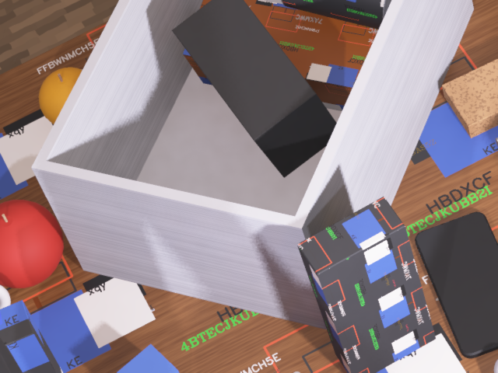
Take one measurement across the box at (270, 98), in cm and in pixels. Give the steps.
Physical span: about 17.0 cm
Endpoints: (201, 7), (313, 154)
Span in the image = sqrt((313 - 201)^2 + (154 - 7)^2) = 185 px
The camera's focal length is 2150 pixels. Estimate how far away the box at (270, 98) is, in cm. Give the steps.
Depth = focal length * physical span / span in the image = 2150 * 17.0 / 185 = 197.6 cm
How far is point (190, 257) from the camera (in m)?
1.916
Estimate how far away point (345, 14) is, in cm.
198.2
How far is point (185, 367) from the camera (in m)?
1.939
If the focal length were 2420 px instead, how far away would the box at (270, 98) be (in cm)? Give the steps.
Depth = focal length * physical span / span in the image = 2420 * 17.0 / 185 = 222.4 cm
